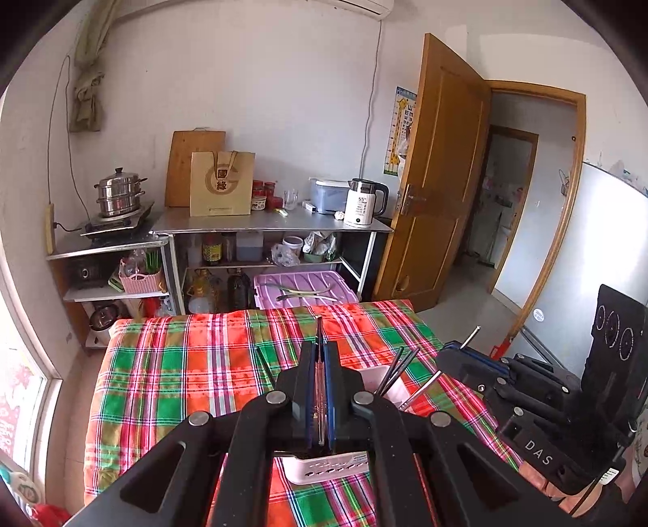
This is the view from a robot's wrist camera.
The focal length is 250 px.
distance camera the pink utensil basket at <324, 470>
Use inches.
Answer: About 9.9 inches from the camera.
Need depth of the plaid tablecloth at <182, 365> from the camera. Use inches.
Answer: I'd say 15.6 inches.
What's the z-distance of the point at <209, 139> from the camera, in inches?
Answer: It's about 43.0 inches away.
